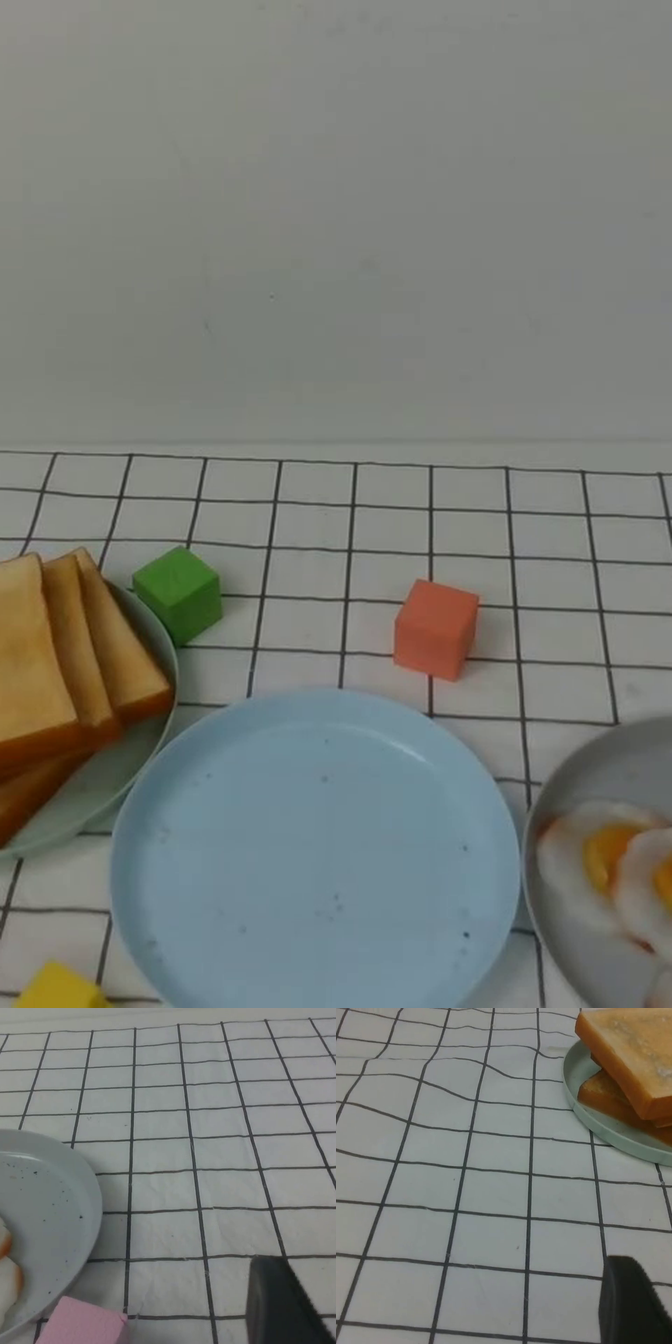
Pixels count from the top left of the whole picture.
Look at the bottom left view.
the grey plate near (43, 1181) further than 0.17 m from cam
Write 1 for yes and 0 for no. 1
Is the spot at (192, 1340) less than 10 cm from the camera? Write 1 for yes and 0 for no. 0
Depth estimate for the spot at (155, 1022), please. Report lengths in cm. 52.9 cm.
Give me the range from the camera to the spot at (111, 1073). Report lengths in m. 0.449 m.
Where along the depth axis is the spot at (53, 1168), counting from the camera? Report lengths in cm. 34.1 cm.
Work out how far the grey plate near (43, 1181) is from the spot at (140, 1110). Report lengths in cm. 11.3 cm.
